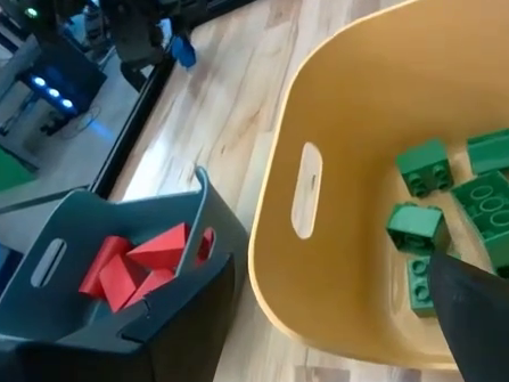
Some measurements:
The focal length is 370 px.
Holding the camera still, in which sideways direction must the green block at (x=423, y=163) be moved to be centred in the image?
left
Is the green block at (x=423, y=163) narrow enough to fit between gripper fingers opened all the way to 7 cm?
yes
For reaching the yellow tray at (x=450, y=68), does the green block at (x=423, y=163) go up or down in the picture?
up
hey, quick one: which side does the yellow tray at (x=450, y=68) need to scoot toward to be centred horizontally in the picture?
left
